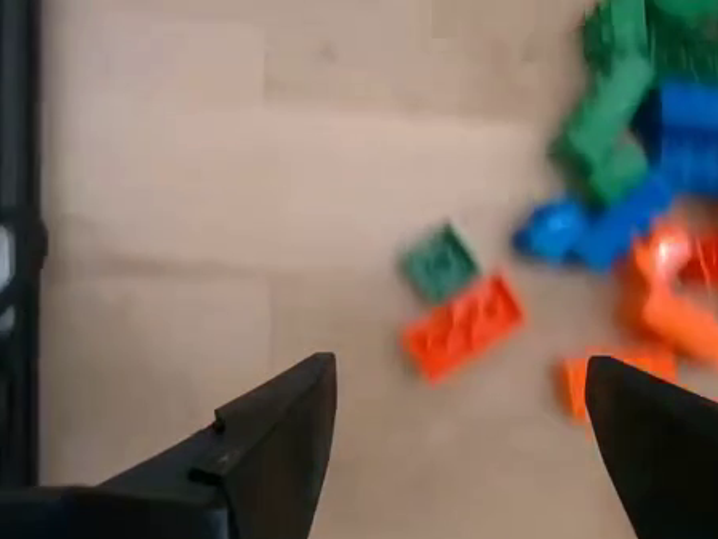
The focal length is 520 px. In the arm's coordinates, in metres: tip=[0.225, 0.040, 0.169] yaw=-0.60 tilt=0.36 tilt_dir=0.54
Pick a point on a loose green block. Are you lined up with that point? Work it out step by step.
Loose green block: pixel (440, 261)
Where the gripper would land: (380, 318)
Offset right in the image ~ 0.032 m
Offset up in the image ~ 0.031 m
Image right, in the arm's axes = (cos(yaw), sin(yaw)) = (cos(-0.60), sin(-0.60)) = (0.825, -0.565)
Image up, in the arm's axes = (-sin(yaw), cos(yaw)) = (0.565, 0.825)
Move = offset right * image right + offset up * image up = 0.032 * (0.825, -0.565) + 0.031 * (0.565, 0.825) = (0.044, 0.007) m
Goal = tip + move = (0.225, 0.040) + (0.044, 0.007) = (0.269, 0.047) m
Distance to move = sqrt(0.044**2 + 0.007**2) = 0.045 m
Lined up (within 0.02 m)? 0.045 >= 0.02, so no
